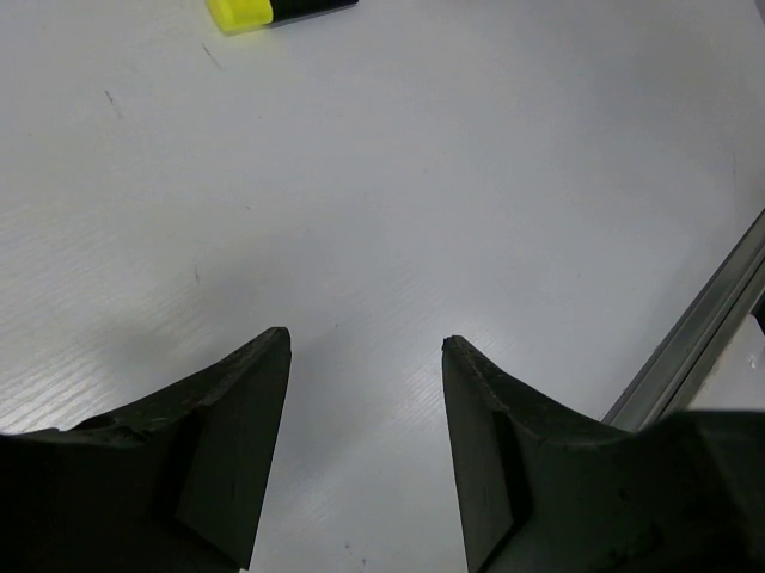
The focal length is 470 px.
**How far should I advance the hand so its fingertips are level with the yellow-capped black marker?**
The yellow-capped black marker lies ahead of the gripper tips, along the gripper axis, by 21.8 centimeters.

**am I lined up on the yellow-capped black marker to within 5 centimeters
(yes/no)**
No.

